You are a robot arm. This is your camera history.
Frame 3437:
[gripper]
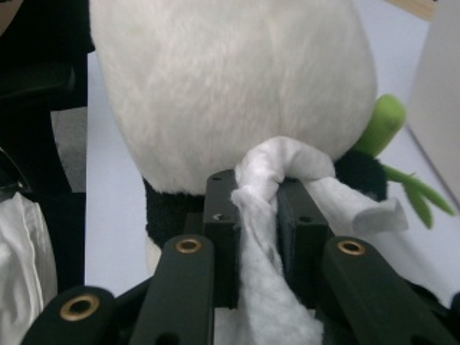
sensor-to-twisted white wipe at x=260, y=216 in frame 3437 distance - 85 millimeters
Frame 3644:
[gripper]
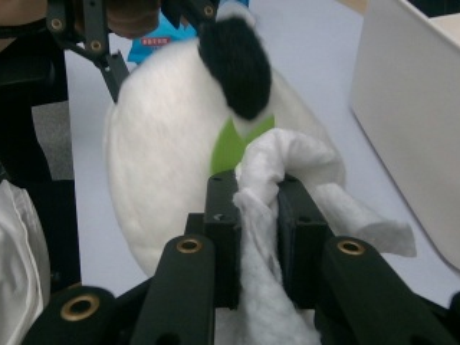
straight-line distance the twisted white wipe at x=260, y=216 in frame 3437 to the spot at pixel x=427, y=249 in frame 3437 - 208 millimeters
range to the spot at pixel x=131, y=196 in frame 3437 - 308 millimeters
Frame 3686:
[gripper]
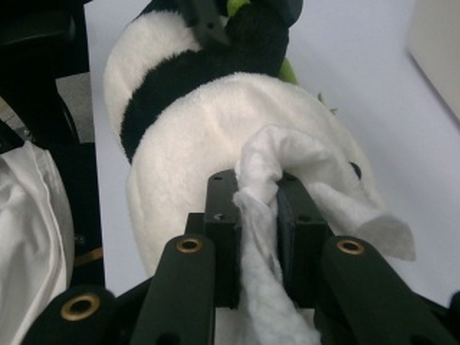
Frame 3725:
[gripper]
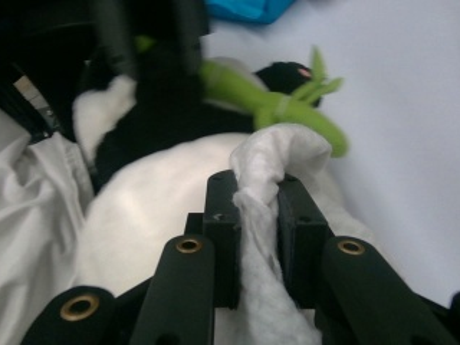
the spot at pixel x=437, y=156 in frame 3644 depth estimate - 228 millimeters
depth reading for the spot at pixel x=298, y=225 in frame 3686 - 73 millimeters
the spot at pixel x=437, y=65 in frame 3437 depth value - 248 millimeters
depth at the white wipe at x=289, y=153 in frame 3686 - 100 millimeters
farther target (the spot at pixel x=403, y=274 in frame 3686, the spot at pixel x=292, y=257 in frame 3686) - The spot at pixel x=403, y=274 in frame 3686
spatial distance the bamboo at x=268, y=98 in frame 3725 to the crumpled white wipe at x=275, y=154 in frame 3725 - 75 millimeters
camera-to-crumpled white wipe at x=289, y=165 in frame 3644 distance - 106 millimeters
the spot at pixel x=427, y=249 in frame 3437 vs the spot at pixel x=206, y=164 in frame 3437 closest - The spot at pixel x=206, y=164 in frame 3437
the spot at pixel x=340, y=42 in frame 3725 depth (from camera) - 354 millimeters
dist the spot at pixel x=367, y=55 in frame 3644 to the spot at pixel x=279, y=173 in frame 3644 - 268 millimeters
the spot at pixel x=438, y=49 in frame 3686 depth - 263 millimeters
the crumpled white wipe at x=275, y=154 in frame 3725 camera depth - 95 millimeters
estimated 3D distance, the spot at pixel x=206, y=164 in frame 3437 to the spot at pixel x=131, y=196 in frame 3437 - 219 millimeters
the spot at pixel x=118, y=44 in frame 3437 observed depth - 123 millimeters
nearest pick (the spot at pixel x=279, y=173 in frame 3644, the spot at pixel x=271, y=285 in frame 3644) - The spot at pixel x=271, y=285 in frame 3644
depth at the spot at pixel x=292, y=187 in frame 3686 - 91 millimeters
